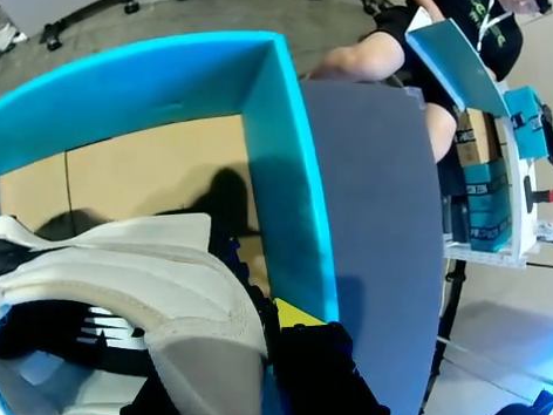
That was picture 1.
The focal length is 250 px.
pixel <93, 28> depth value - 81 cm.
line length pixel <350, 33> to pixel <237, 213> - 164 cm.
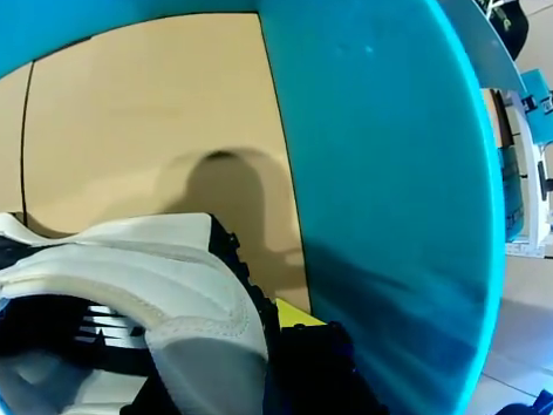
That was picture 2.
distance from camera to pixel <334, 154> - 12 cm.
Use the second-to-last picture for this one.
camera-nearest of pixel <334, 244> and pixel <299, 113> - Pixel <299, 113>.
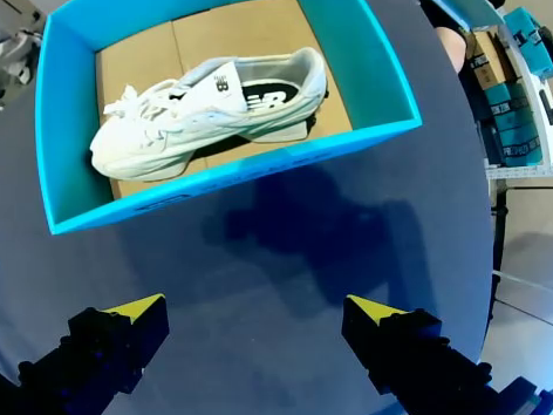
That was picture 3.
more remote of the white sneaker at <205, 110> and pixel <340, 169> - Pixel <340, 169>.
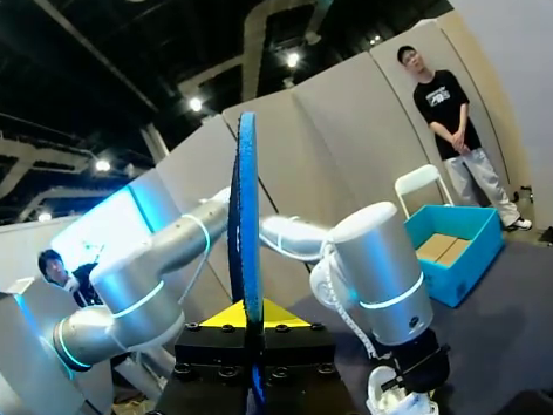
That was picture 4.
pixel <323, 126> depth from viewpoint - 198 cm.
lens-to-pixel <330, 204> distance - 196 cm.
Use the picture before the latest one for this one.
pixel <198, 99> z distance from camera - 21 cm.
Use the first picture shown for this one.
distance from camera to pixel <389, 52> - 60 cm.
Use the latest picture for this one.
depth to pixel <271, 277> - 184 cm.
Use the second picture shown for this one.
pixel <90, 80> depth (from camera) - 13 cm.
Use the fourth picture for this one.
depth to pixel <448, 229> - 80 cm.
